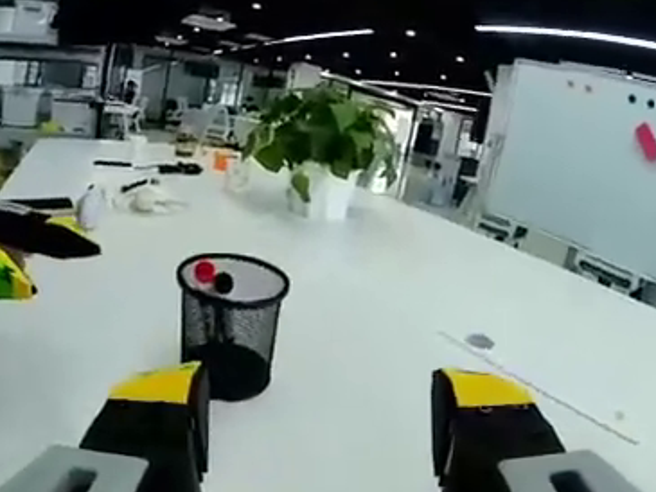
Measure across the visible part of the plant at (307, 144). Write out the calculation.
Physical size ≈ 30.7 cm
Opposite edges: (254, 157), (387, 126)
Size in the image = √((387 − 254)² + (157 − 126)²) = 137 px
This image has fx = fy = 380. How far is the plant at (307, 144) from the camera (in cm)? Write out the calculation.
Distance = focal length × physical size / size in the image = 380 × 30.7 / 137 = 85.2 cm
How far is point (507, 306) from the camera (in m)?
0.560
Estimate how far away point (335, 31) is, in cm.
505.5
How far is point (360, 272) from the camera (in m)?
0.615
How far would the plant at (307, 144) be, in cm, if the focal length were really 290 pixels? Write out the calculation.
Distance = focal length × physical size / size in the image = 290 × 30.7 / 137 = 65.0 cm
